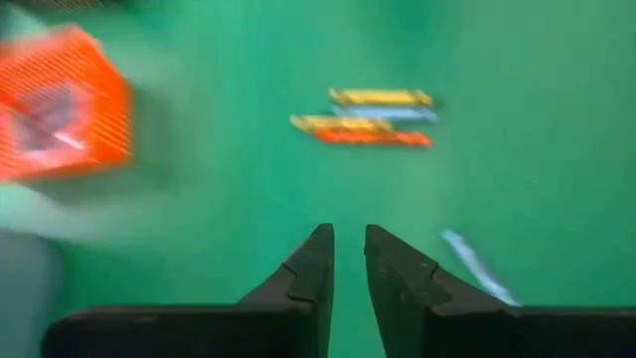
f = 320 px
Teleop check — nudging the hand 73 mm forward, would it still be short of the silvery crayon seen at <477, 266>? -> yes
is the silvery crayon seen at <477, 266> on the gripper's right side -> yes
